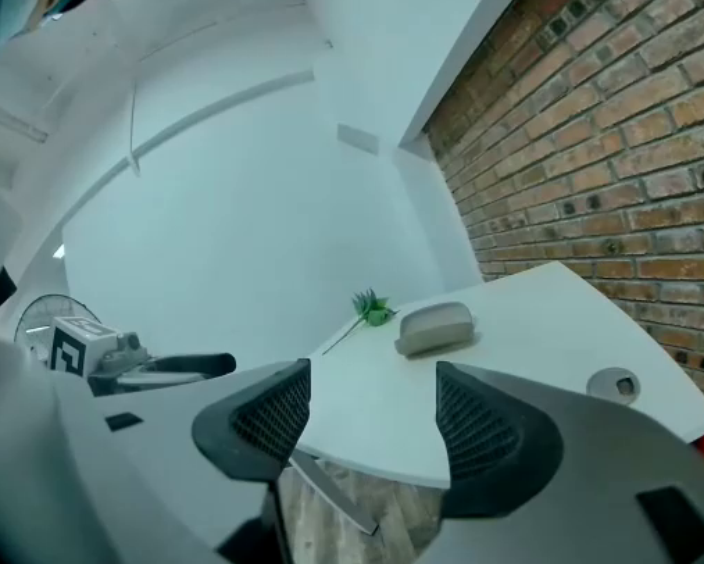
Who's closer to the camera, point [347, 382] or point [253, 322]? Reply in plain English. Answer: In the depth comparison of point [347, 382] and point [253, 322], the closer one is point [347, 382].
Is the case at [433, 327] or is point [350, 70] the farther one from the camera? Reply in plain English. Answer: Comparing the case at [433, 327] with point [350, 70], the object at greater depth is point [350, 70].
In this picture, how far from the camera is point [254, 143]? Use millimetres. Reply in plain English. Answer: The depth of point [254, 143] is 916 mm.
